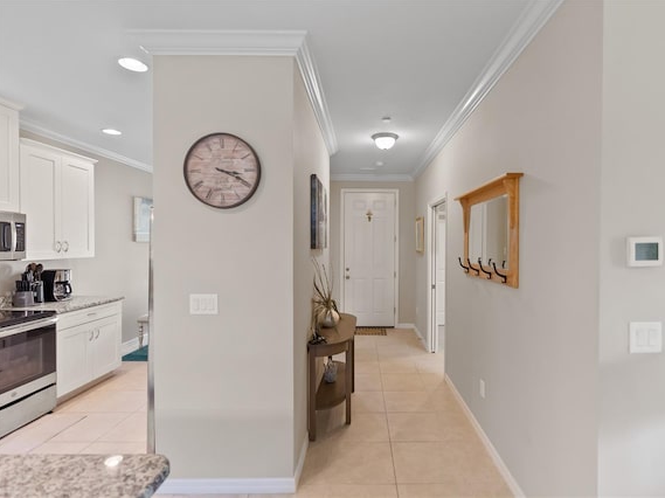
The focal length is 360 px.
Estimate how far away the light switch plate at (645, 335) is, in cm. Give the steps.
Edges: (628, 337), (663, 337)
Real span ≈ 12.7 cm
Span in the image = 663 - 628 = 35 px
Distance from the camera = focal length × real span / span in the image = 360 × 12.7 / 35 = 130.6 cm
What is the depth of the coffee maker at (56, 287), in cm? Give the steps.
Edges: (56, 269), (56, 301)
Real span ≈ 31.3 cm
Span in the image = 301 - 269 = 32 px
Distance from the camera = focal length × real span / span in the image = 360 × 31.3 / 32 = 352.1 cm
